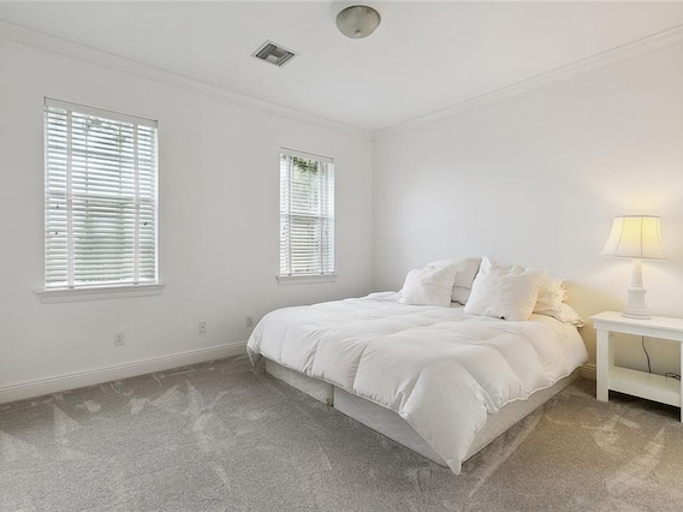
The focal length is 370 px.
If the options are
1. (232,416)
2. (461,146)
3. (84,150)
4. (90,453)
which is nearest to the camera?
(90,453)

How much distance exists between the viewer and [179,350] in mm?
3337

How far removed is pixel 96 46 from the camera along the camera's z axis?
2777mm

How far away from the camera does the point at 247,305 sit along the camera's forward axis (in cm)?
380

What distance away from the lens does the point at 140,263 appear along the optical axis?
123 inches

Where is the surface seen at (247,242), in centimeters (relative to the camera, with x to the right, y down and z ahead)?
(-99, -14, 380)

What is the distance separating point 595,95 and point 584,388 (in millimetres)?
2414

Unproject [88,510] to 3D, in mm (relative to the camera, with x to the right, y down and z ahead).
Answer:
(-1068, 1071, 1514)

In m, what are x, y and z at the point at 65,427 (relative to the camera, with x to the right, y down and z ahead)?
(-1.69, 1.05, 2.20)

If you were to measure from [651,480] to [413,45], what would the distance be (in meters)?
3.01

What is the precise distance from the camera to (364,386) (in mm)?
2022

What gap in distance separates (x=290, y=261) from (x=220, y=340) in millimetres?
1160

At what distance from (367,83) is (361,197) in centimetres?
168

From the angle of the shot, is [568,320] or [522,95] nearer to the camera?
[568,320]

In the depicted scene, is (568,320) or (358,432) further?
(568,320)

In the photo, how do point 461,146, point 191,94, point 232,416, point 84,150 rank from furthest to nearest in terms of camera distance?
point 461,146 → point 191,94 → point 84,150 → point 232,416

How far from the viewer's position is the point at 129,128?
121 inches

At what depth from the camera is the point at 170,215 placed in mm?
3269

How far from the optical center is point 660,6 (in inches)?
96.3

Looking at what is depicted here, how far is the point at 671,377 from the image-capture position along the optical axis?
108 inches

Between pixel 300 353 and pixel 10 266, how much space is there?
84.7 inches

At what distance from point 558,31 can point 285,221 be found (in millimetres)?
2922

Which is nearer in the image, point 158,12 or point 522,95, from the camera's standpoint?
point 158,12
